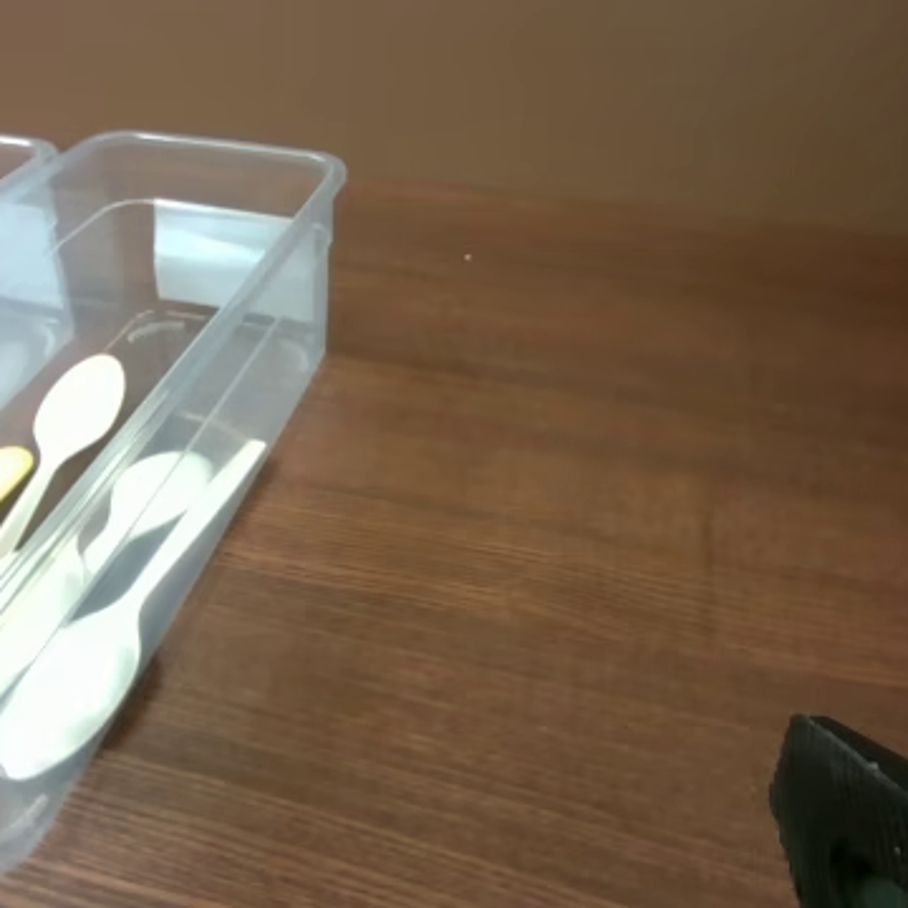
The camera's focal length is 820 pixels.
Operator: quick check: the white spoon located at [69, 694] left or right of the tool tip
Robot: left
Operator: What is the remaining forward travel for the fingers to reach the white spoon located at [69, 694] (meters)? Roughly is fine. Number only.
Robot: 0.13
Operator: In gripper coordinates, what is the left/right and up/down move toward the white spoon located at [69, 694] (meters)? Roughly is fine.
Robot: 0.10 to the left, 0.11 down
